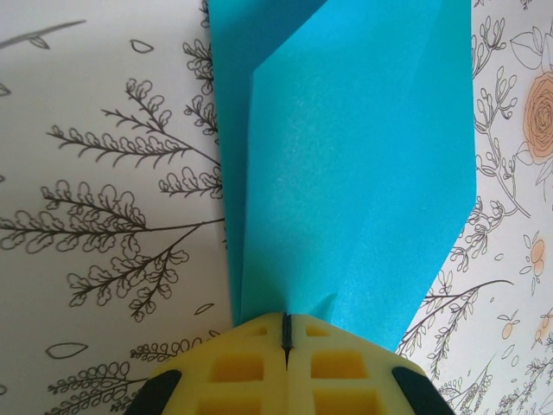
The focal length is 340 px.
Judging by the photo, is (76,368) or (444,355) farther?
(444,355)

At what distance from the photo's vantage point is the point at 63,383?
0.229 ft

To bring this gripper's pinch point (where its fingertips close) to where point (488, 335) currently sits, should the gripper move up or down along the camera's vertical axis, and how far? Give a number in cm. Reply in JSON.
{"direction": "down", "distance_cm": 2.4}

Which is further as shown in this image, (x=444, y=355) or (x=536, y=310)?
(x=536, y=310)

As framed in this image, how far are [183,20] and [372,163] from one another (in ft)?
0.208

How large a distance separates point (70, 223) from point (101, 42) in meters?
0.036

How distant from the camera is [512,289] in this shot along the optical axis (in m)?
0.159

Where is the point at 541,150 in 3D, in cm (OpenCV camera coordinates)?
(12.2, -2.7, 15.6)

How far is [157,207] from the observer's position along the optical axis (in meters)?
0.075

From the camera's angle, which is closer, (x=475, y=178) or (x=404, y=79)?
(x=404, y=79)

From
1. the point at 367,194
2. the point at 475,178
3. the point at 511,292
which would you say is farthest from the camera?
the point at 511,292

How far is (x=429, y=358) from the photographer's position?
134mm

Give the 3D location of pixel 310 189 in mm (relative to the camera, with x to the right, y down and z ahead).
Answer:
(8, -5, 90)

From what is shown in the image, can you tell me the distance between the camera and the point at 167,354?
8.0 cm

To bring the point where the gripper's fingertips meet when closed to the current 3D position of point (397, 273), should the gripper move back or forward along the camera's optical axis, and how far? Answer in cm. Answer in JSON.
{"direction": "forward", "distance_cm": 2.1}

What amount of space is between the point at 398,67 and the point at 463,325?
110 mm

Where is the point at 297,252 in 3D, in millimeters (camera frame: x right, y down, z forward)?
(5, 12, 91)

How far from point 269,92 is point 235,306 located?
0.179ft

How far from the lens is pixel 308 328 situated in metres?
0.081

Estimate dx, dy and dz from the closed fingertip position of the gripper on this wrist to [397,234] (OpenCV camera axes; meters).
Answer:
(0.037, -0.025, 0.019)

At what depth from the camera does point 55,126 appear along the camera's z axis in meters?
0.063

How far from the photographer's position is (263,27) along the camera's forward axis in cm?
8.0

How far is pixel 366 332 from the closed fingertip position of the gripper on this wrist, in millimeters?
34

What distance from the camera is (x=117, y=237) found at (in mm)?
71

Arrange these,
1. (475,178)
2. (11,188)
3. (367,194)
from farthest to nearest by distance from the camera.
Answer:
(475,178) → (367,194) → (11,188)

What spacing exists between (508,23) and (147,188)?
0.483 ft

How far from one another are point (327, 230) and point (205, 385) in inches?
2.02
